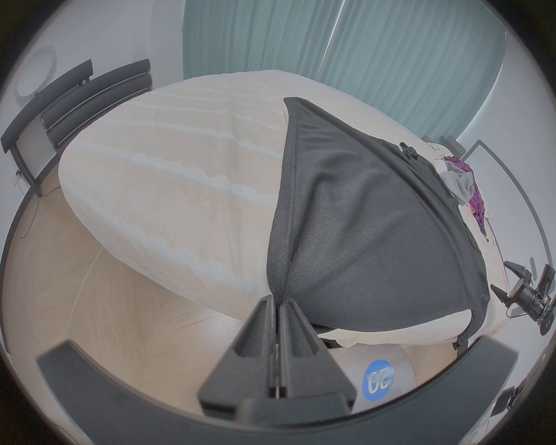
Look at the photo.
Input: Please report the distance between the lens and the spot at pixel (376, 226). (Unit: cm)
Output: around 14.3 cm
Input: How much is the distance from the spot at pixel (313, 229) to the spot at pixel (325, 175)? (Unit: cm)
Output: around 7.5 cm
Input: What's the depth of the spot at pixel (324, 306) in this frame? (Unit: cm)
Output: around 10.4 cm
